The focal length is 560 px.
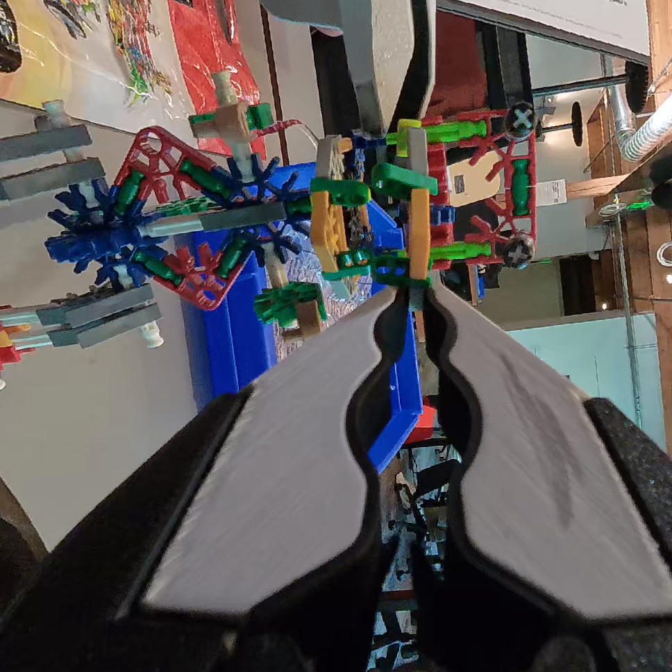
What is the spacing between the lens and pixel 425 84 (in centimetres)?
17.3

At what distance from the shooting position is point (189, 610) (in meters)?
0.066

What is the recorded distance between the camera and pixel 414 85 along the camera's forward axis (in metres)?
0.174

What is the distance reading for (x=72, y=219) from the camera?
201mm

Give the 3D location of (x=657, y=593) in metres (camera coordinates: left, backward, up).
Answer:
(-0.038, -0.060, -0.030)

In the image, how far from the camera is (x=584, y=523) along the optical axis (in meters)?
0.069

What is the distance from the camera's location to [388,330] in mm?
116

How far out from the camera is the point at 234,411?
0.096 metres

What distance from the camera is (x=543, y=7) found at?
0.432 metres

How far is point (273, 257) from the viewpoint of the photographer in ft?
0.655
